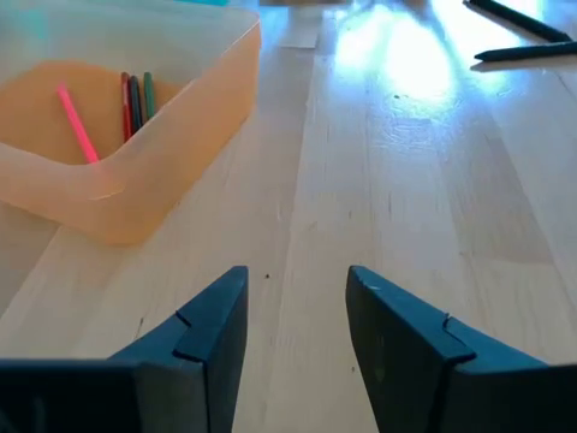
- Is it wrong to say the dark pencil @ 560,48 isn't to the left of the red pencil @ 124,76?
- No
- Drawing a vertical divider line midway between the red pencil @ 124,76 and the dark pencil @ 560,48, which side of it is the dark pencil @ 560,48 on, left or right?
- Right
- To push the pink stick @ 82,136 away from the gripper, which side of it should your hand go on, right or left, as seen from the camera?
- Right
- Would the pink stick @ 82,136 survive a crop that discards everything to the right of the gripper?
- Yes
